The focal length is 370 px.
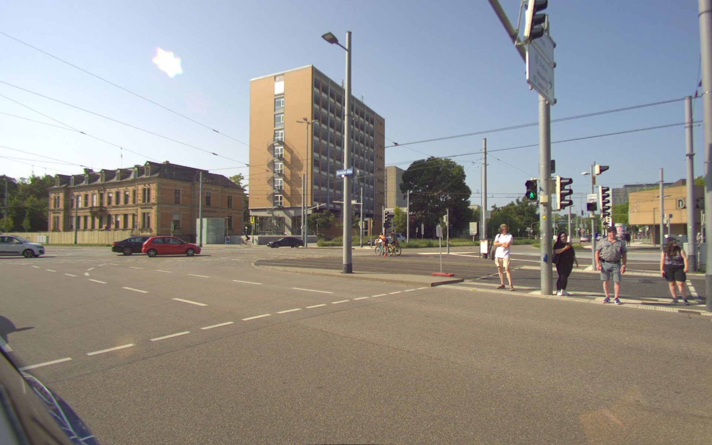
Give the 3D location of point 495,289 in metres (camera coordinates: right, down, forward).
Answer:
(4.05, 1.85, 10.31)

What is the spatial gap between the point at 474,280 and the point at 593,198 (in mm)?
7793

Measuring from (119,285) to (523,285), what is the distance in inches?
476

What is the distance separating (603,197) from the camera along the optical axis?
16201 millimetres

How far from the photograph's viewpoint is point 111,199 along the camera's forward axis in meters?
69.1

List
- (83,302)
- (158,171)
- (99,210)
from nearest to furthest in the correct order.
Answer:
(83,302)
(158,171)
(99,210)

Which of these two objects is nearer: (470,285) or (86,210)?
(470,285)

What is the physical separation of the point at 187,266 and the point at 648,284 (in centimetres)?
1964

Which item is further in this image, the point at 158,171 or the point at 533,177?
the point at 158,171

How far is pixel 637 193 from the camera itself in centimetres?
5388

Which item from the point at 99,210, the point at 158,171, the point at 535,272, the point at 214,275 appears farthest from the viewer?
the point at 99,210

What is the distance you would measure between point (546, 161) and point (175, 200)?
6621cm

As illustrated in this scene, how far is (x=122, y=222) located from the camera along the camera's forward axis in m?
67.2

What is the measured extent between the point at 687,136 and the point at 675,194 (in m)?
43.2

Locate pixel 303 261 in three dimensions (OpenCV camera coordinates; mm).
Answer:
(-2923, 2446, 23097)

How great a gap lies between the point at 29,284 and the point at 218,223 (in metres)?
52.2

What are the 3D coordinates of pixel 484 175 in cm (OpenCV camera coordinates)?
(879, -290, 2423)

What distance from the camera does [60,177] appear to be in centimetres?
7744

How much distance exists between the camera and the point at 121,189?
222 ft

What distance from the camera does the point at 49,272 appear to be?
15.0m

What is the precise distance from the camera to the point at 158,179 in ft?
202

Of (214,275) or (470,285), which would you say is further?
(214,275)

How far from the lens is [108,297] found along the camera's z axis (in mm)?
8467
